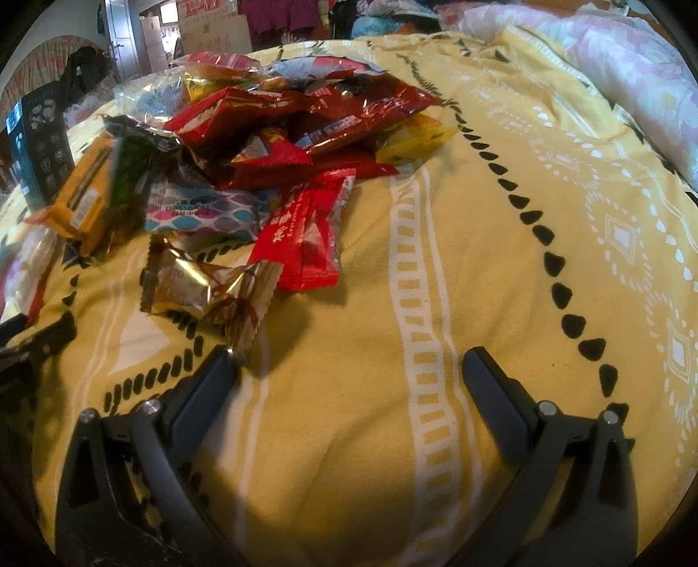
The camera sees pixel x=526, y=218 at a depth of 0.14 m.
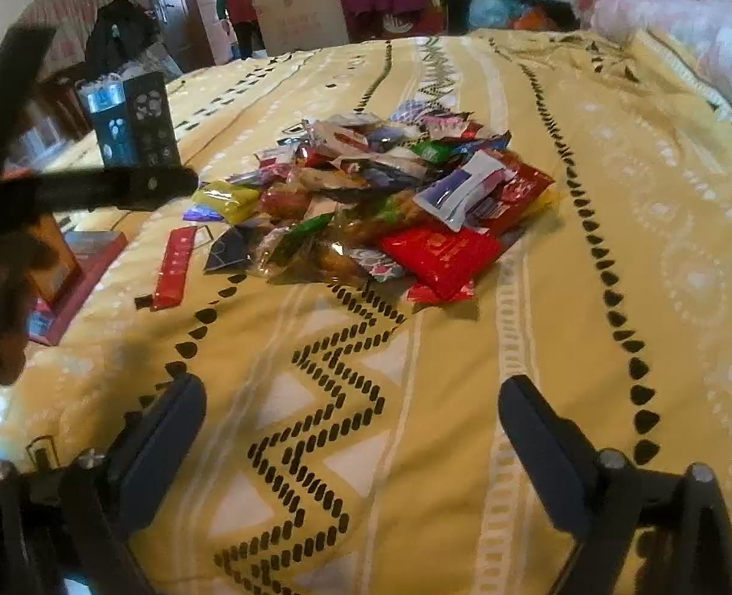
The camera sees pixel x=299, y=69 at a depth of 0.89 m.
